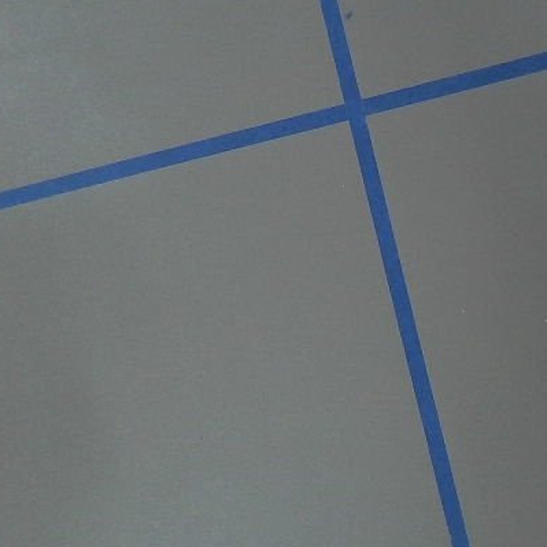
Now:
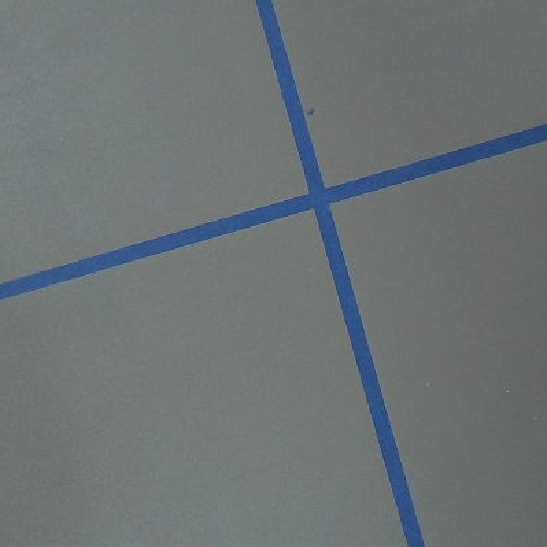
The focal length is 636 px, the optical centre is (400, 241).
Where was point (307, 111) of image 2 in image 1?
[345, 15]
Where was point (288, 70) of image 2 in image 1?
out of view
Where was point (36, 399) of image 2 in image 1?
[50, 311]
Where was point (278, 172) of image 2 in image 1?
[312, 79]
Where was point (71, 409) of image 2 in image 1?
[87, 322]
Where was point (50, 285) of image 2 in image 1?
[66, 192]
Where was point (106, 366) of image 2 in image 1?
[124, 279]
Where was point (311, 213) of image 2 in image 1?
[346, 125]
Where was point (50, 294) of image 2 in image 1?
[66, 201]
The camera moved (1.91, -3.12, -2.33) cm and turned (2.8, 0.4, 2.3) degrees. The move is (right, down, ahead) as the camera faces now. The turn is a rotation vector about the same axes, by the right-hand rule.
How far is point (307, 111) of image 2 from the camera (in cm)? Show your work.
In image 1: (345, 15)
Lens distortion: small
With the camera's turn undone = (345, 15) rotated by (-2.8, -0.4, -2.3) degrees = (333, 52)
Disparity in y = 52 − 111 = -59 px
Pixels from centre = 52 − 241 = -189 px
Depth = (focal length × move down − pixels from centre × move ahead) / disparity = (636 × (-3.12) − (-189) × (-2.33)) / (-59) = (-1984.32 − 440.37) / (-59) = -2424.69 / (-59) = 41.1 cm
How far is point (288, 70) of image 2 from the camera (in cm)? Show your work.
In image 1: out of view, so can't triangulate
Depth ≈ 41.0 cm
